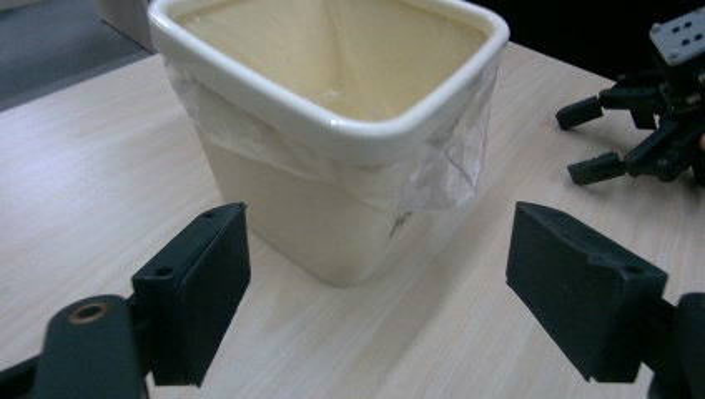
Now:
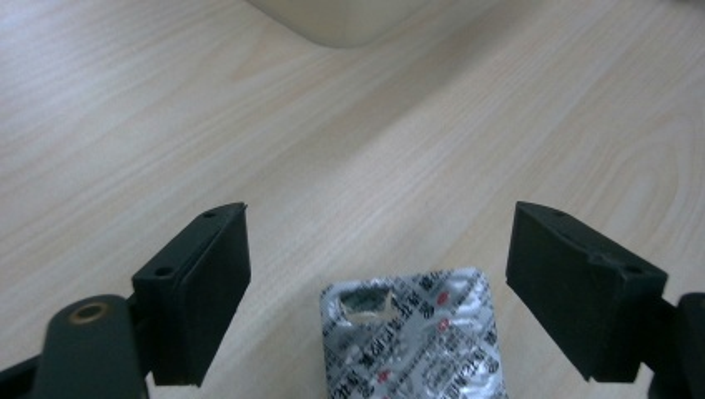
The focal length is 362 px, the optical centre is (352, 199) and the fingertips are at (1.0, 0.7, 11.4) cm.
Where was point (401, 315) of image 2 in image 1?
out of view
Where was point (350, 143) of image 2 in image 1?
[365, 391]
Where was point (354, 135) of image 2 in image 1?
[368, 381]
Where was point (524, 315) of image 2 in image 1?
out of view
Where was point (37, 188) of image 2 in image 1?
out of view
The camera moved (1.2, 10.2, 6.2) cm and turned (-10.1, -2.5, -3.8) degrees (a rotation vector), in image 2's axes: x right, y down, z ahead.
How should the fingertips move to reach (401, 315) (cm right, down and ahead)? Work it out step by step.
In image 1: out of view, so can't triangulate
Depth by eye ≈ 11.5 cm
Right of the camera = (x − centre x) × depth / focal length = (401 − 352) × 11.5 / 362 = 1.6 cm
Down from the camera = (y − centre y) × depth / focal length = (315 − 199) × 11.5 / 362 = 3.7 cm
Offset = (right, down, depth) − fingertips = (1.6, 3.7, 11.5) − (1.0, 0.7, 11.4) = (0.6, 3.0, 0.1) cm
Would the fingertips close on that exact spot? no
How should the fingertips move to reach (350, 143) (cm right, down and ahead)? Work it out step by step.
In image 1: (365, 391)
Lens distortion: small
Without the rotation = (365, 391) rotated by (10.1, 2.5, 3.8) degrees = (370, 317)
Disparity in y = 317 − 143 = 174 px
Pixels from centre = 317 − 199 = 118 px
Depth = (focal length × move down − pixels from centre × move ahead) / disparity = (362 × 10.2 − 118 × 6.2) / 174 = (3692.4 − 731.6) / 174 = 2960.8 / 174 = 17.0 cm
Right of the camera = (x − centre x) × depth / focal length = (350 − 352) × 17.0 / 362 = -0.1 cm
Down from the camera = (y − centre y) × depth / focal length = (143 − 199) × 17.0 / 362 = -2.6 cm
Offset = (right, down, depth) − fingertips = (-0.1, -2.6, 17.0) − (1.0, 0.7, 11.4) = (-1.1, -3.3, 5.6) cm
Would the fingertips close on that exact spot? no
